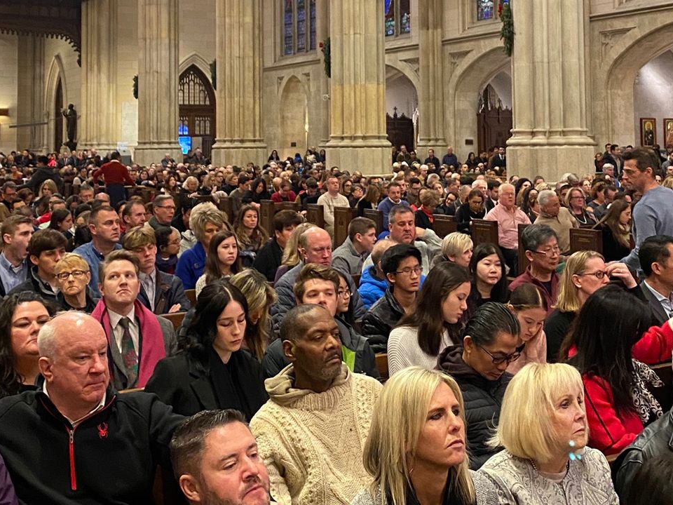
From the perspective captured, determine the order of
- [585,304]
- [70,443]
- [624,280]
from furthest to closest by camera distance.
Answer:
[624,280] > [585,304] > [70,443]

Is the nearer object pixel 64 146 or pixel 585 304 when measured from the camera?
pixel 585 304

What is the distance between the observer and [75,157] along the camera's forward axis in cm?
3246

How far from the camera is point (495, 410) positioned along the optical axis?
153 inches

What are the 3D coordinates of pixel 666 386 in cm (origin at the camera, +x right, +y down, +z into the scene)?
(161, 65, 471)

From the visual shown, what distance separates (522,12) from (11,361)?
16.1 metres

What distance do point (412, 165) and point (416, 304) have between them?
1759cm

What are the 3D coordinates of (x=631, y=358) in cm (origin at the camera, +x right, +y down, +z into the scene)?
(130, 47, 425)

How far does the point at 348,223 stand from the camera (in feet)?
43.7

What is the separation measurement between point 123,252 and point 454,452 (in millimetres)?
2852

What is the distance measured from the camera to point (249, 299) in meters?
4.87

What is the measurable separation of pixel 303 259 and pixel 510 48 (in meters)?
15.5

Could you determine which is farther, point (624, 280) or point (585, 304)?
point (624, 280)

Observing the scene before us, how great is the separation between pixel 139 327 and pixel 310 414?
5.94 feet

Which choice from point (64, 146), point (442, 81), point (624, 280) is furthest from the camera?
point (64, 146)

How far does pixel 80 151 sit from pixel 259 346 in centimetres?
3133

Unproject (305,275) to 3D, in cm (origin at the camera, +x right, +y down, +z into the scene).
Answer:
(-17, 13, 527)

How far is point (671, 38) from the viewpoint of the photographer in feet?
74.4

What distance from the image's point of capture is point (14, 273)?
7201 millimetres

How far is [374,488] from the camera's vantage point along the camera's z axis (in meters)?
2.93

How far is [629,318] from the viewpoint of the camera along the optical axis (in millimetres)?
4164

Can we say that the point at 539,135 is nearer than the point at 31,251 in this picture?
No

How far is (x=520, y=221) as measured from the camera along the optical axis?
11072 millimetres
